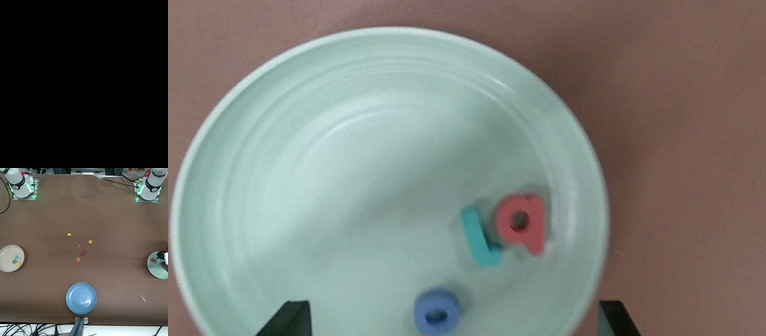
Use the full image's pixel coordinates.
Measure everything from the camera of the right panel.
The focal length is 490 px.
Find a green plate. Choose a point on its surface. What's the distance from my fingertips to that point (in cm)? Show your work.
Where the fingertips would meet: pixel (455, 312), depth ≈ 16.4 cm
Green plate: pixel (332, 185), depth ≈ 23.5 cm
Ahead = object depth - fingertip depth = 23.5 - 16.4 = 7.1 cm
Right of the fingertips ≈ -6.4 cm
Down from the fingertips ≈ -3.4 cm
Distance = √(ahead² + right² + down²) = √(7.1² + (-6.4)² + (-3.4)²) = 10.1 cm
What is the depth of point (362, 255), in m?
0.245
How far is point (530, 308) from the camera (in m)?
0.254
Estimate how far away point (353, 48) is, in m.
0.212
